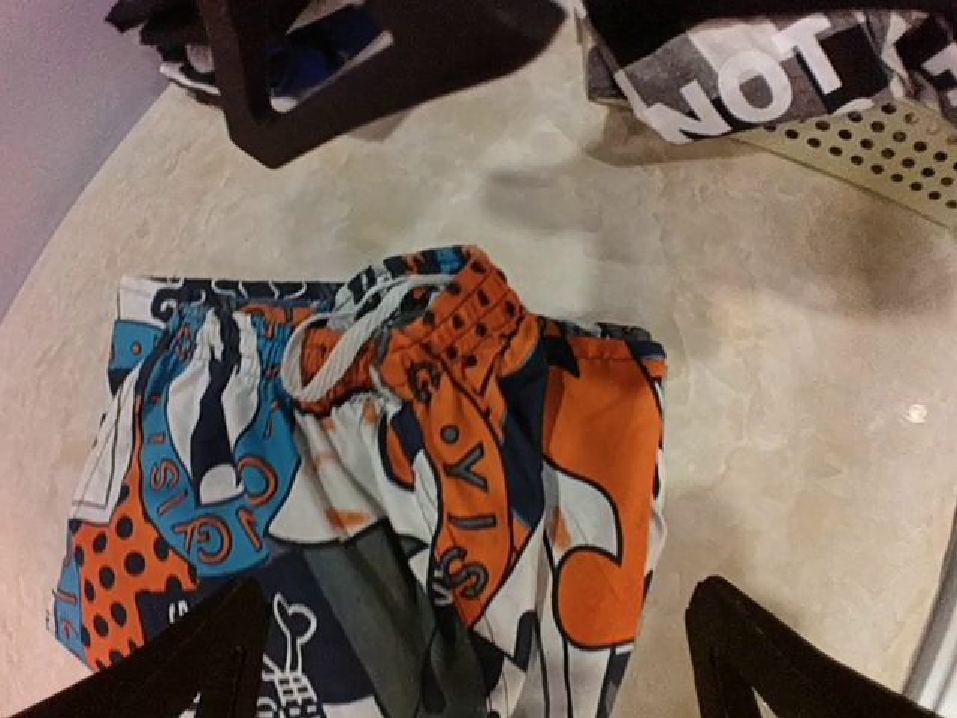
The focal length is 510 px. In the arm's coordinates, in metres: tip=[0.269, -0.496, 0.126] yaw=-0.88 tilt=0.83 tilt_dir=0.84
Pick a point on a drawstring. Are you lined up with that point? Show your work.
Drawstring: at (361, 332)
Spot straight below the gripper: (516, 584)
Offset right in the image ≈ -0.049 m
Offset up in the image ≈ 0.086 m
Image right, in the arm's axes = (cos(yaw), sin(yaw)) = (cos(-0.88), sin(-0.88)) = (0.637, -0.771)
Image up, in the arm's axes = (-sin(yaw), cos(yaw)) = (0.771, 0.637)
Move = offset right × image right + offset up × image up = -0.049 × (0.637, -0.771) + 0.086 × (0.771, 0.637) = (0.035, 0.093) m
Target = tip + move = (0.269, -0.496) + (0.035, 0.093) = (0.304, -0.403) m
Distance to move = √(0.035² + 0.093²) = 0.099 m
Lined up (within 0.02 m)? 0.099 ≥ 0.02, so no
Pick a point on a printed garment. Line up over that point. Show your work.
Printed garment: at (420, 455)
Spot straight below the gripper: (516, 584)
Offset right in the image ≈ -0.031 m
Offset up in the image ≈ 0.046 m
Image right, in the arm's axes = (cos(yaw), sin(yaw)) = (cos(-0.88), sin(-0.88)) = (0.637, -0.771)
Image up, in the arm's axes = (-sin(yaw), cos(yaw)) = (0.771, 0.637)
Move = offset right × image right + offset up × image up = -0.031 × (0.637, -0.771) + 0.046 × (0.771, 0.637) = (0.016, 0.053) m
Target = tip + move = (0.269, -0.496) + (0.016, 0.053) = (0.285, -0.443) m
Distance to move = √(0.016² + 0.053²) = 0.055 m
Lined up to begin with (within 0.02 m)? 0.055 ≥ 0.02, so no
